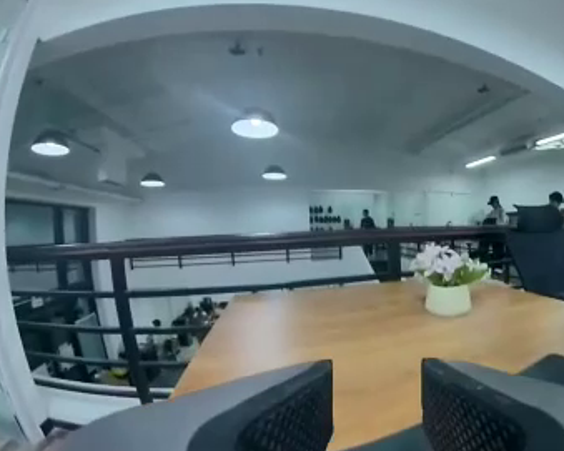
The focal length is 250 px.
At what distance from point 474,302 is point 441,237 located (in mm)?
639

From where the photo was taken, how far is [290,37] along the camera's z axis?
2.920m

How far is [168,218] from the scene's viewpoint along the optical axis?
24.004 ft

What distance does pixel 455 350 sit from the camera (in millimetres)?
363

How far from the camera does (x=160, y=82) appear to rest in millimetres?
3974

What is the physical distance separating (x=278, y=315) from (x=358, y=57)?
12.393 ft

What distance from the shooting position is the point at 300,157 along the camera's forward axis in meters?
6.883

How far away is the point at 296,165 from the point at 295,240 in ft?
19.934

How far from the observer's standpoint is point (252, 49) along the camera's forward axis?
319.5 cm

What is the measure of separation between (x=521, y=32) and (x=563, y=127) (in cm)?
468.8

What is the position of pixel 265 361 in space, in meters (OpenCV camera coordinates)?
(-0.043, 0.252, 0.451)

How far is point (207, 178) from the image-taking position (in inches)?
280.57

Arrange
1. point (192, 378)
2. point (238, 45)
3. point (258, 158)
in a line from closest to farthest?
point (192, 378) < point (238, 45) < point (258, 158)

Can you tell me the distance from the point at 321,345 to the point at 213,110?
533.9 cm

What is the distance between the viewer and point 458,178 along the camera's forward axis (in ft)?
21.471

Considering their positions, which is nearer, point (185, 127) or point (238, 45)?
point (238, 45)

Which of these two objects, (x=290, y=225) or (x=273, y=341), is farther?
(x=290, y=225)

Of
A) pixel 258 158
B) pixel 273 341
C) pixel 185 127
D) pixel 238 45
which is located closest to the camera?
pixel 273 341

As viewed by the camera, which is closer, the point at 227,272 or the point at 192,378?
the point at 192,378

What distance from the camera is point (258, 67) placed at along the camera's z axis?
143.07 inches

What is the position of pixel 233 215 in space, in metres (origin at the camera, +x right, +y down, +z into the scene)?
(-1.354, -0.279, 7.396)

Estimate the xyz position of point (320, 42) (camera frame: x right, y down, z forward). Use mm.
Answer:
(340, -2415, 2953)

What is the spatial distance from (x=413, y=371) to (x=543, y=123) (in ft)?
22.440
